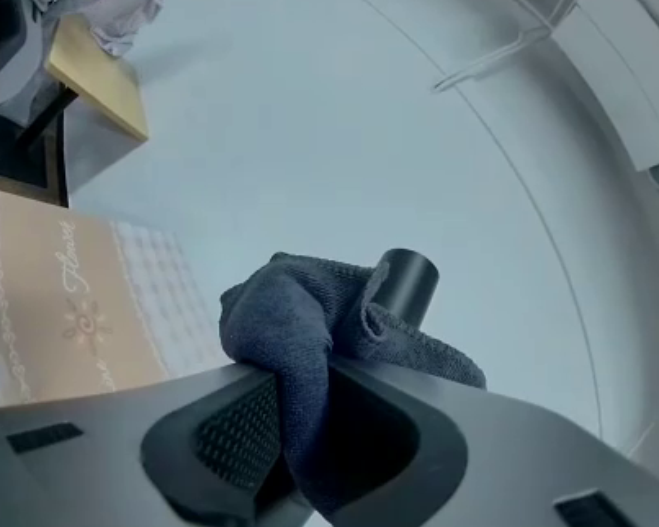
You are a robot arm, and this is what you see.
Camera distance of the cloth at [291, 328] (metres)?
0.100
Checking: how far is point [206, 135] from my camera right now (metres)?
0.942
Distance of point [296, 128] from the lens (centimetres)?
94.8
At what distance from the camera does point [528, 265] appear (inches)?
36.8
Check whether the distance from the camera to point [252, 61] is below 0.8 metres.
No
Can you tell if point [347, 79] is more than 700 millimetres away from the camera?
Yes
